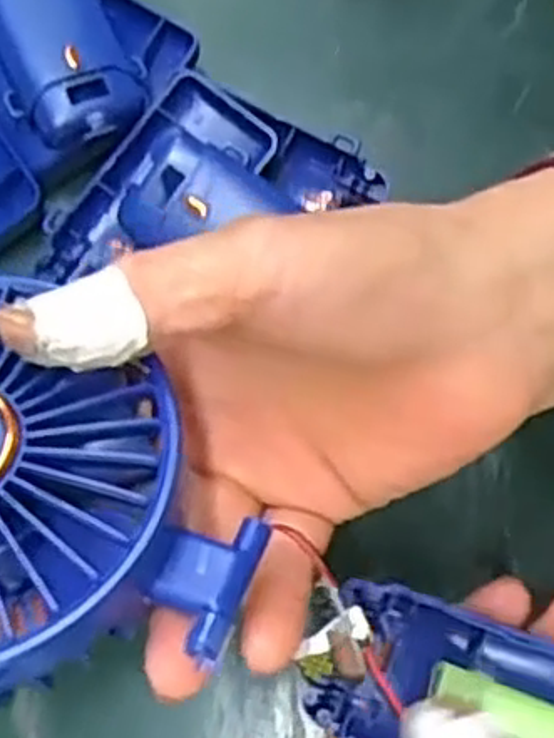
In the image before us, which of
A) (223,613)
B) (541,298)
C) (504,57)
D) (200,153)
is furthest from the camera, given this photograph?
(504,57)

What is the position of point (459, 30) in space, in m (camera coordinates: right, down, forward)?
(0.072, -0.133, 0.394)

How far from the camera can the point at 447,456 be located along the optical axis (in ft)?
0.766

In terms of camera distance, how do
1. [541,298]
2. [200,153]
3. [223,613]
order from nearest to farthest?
[223,613], [541,298], [200,153]

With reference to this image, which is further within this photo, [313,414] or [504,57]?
[504,57]

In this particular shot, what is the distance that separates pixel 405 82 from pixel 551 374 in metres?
0.190

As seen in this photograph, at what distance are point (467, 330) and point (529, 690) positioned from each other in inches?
4.58

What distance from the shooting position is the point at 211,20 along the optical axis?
0.418 meters

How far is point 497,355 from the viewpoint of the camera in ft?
0.726

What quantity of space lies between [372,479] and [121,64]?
20.7 cm

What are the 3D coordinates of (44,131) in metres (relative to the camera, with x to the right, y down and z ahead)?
(-0.083, -0.085, 0.368)

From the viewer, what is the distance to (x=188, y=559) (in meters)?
0.205

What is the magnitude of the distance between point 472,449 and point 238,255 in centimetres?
7.3

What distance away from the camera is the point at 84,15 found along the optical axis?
14.91 inches

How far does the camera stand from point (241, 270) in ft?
0.668

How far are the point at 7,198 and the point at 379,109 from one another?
0.463ft

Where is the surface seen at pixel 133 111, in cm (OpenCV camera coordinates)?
(-5.2, -9.4, 37.2)

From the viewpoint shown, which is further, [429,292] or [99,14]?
[99,14]

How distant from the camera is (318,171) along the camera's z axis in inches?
14.44

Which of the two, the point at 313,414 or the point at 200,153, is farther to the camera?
the point at 200,153

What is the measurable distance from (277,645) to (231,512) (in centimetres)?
3.7

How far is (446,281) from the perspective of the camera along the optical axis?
0.707 feet

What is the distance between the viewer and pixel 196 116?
14.56 inches
